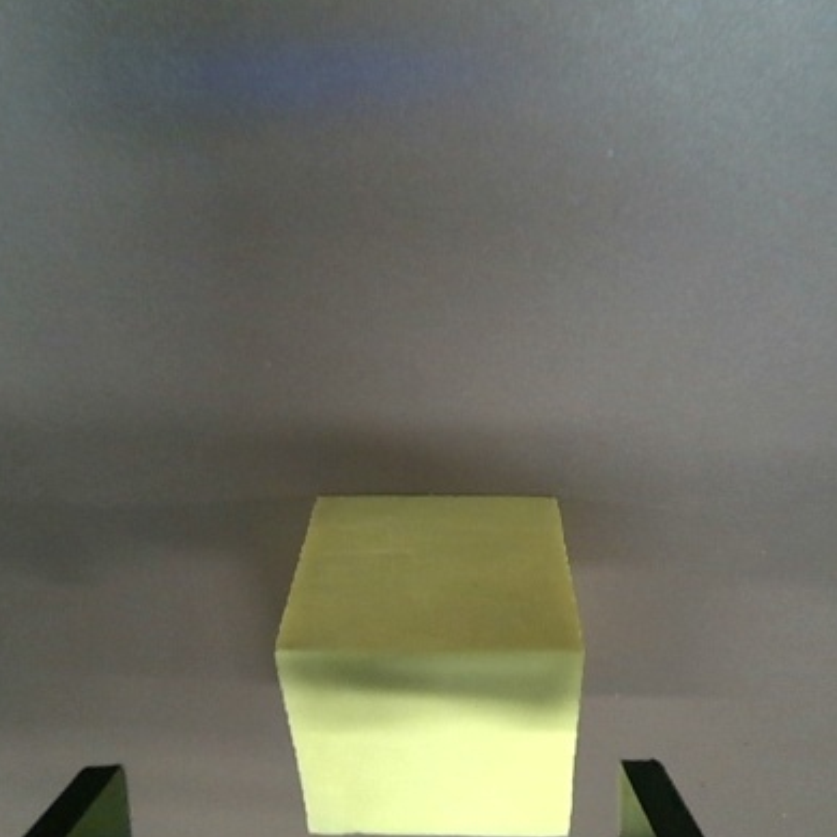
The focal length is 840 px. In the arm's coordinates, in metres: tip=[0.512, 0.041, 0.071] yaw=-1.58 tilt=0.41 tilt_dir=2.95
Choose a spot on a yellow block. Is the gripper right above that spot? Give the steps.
Yellow block: pixel (431, 661)
Going straight down, the gripper lands at: (385, 718)
Error right in the image: about 0.010 m
Error up in the image: about 0.016 m
Image right, in the arm's axes = (cos(yaw), sin(yaw)) = (cos(-1.58), sin(-1.58)) = (-0.009, -1.000)
Image up, in the arm's axes = (-sin(yaw), cos(yaw)) = (1.000, -0.009)
Move = error right * image right + error up * image up = 0.010 * (-0.009, -1.000) + 0.016 * (1.000, -0.009) = (0.016, -0.010) m
Goal = tip + move = (0.512, 0.041) + (0.016, -0.010) = (0.528, 0.031) m
Distance to move = sqrt(0.016^2 + (-0.010)^2) = 0.019 m
Lined up (within 0.02 m)? 0.019 < 0.02, so yes
